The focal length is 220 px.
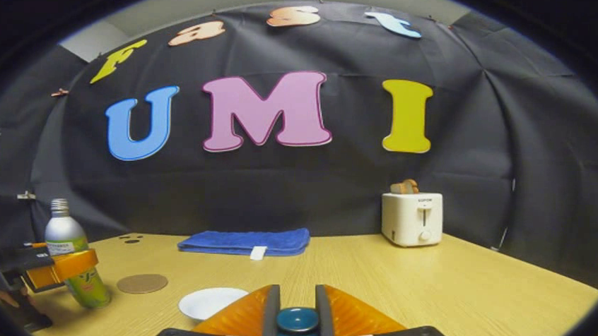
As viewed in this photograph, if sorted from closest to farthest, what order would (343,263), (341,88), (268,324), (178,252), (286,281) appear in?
(268,324) → (286,281) → (343,263) → (178,252) → (341,88)

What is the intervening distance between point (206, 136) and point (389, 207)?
0.567m

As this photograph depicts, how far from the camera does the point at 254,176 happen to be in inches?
23.76

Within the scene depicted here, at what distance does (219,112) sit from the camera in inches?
22.77

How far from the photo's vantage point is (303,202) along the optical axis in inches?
24.12

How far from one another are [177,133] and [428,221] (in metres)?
0.758

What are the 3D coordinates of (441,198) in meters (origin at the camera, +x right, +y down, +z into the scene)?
(0.356, 0.062, 0.440)

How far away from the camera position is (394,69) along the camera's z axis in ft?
1.849

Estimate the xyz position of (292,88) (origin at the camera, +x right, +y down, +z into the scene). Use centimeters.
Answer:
(-1.6, -26.7, 57.6)

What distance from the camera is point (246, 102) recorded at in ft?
1.893

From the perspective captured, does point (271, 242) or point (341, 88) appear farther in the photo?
point (341, 88)

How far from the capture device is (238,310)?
3.31 inches

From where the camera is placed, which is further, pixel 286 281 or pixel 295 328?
pixel 286 281

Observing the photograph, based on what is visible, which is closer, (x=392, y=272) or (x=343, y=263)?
(x=392, y=272)

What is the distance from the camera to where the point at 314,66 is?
57.1 centimetres

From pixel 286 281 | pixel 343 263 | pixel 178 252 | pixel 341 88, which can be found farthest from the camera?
pixel 341 88

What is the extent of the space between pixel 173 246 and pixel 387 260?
560 mm

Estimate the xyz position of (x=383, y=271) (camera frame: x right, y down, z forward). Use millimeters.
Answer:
(155, 200, 317)

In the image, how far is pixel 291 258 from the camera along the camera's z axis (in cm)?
42.4

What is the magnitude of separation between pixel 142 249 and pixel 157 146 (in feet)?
1.215

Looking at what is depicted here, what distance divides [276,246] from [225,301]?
0.988 ft

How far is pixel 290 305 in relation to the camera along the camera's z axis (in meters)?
0.216

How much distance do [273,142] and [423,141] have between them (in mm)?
456
